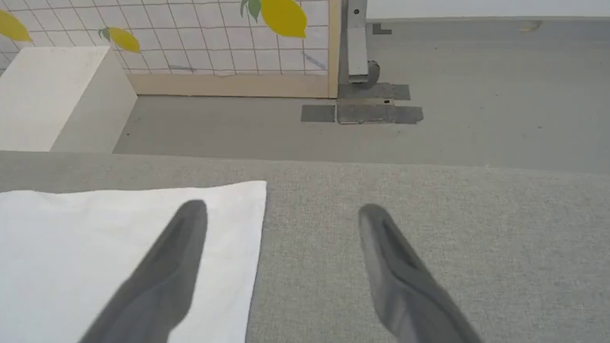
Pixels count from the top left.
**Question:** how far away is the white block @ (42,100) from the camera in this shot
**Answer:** About 27.5 inches.

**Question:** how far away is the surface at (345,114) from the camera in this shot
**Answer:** About 32.5 inches.

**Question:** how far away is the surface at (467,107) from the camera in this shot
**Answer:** About 32.2 inches.

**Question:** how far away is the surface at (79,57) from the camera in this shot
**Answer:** About 30.3 inches.

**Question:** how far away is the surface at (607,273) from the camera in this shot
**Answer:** About 10.0 inches.

